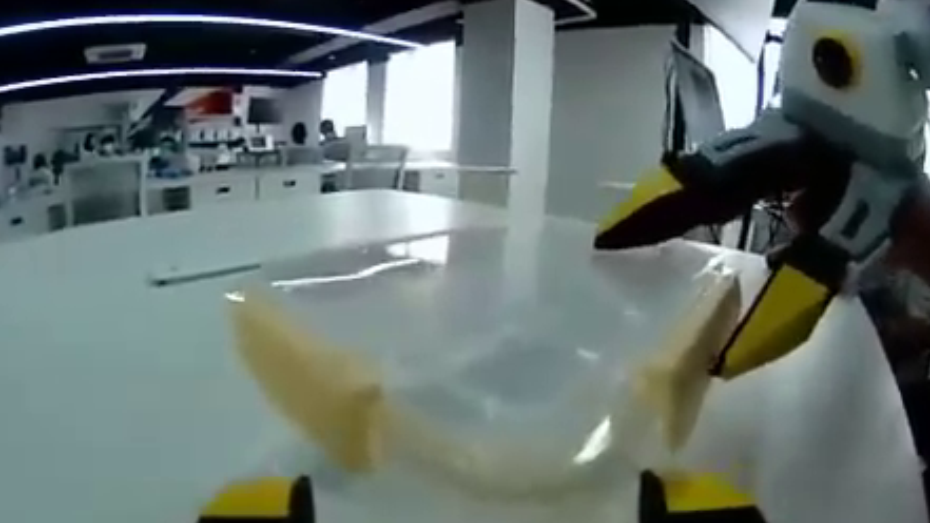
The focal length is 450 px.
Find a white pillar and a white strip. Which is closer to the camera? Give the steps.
White pillar: at (502, 114), depth ≈ 455.0 cm
White strip: at (386, 41), depth ≈ 538.5 cm
Compare the depths: 455.0 < 538.5
Closer to the camera: white pillar
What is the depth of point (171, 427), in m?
0.174
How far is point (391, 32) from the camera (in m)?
5.318
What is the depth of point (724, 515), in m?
0.076
